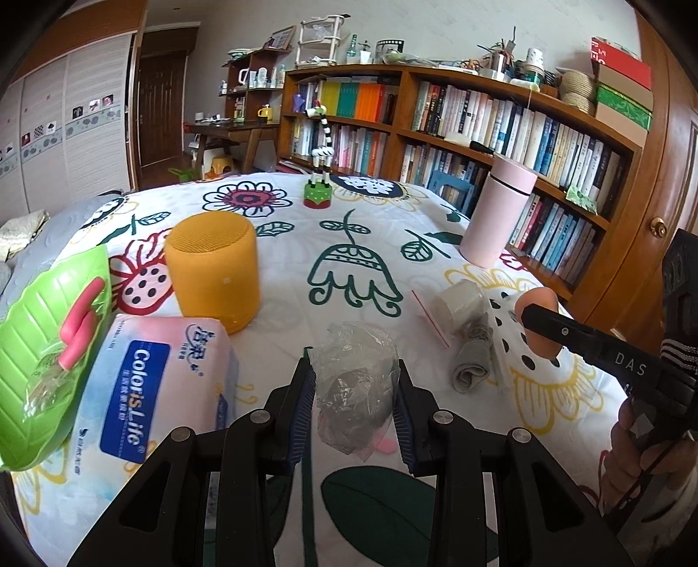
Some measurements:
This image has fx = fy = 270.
Q1. camera to the tissue pack distance pls
In centimeters, please. It may not be in the frame, in which case answer 'not visible'.
A1. 10.5

Q2. Say whether the surface at [289, 131] is located less than 300 centimetres from the camera that shot this.
A2. Yes

Q3. Please report the distance between the lens and the orange cylinder speaker. In centimeters, please. It may not be in the frame, in which case answer 'not visible'.
A3. 15.3

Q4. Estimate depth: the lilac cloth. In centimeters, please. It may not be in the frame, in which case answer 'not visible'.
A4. not visible

Q5. Give a pixel on a rolled grey cloth, and its distance along the optical axis in centimeters. It may not be in the frame, in which case answer 'not visible'.
A5. [472, 360], 18.9 centimetres

